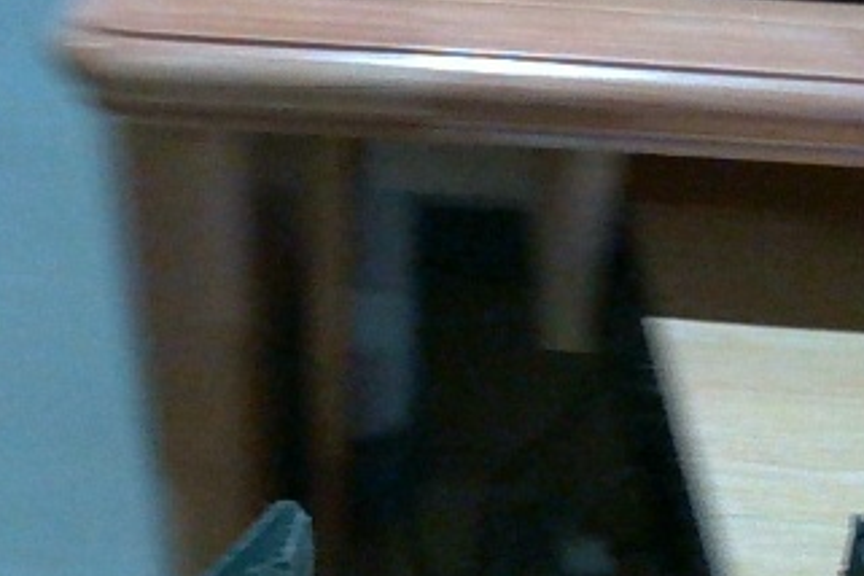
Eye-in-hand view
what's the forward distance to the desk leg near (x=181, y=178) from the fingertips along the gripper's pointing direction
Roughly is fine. 21cm
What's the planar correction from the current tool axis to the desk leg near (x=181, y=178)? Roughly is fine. left 10cm, down 5cm
